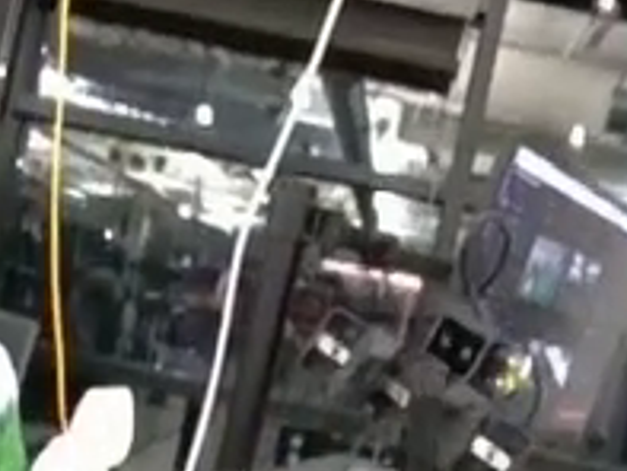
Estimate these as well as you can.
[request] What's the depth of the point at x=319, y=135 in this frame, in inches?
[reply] 145.4
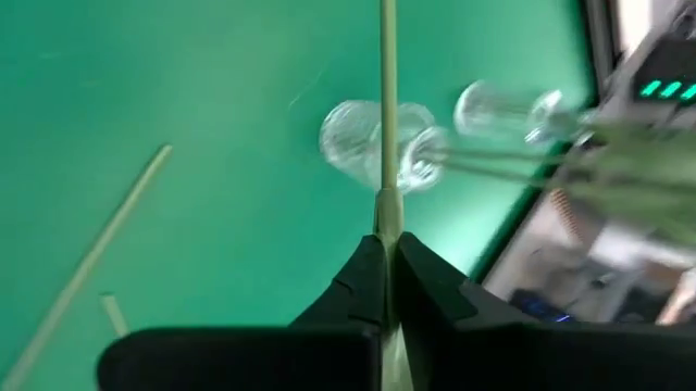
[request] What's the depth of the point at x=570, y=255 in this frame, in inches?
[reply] 119.7
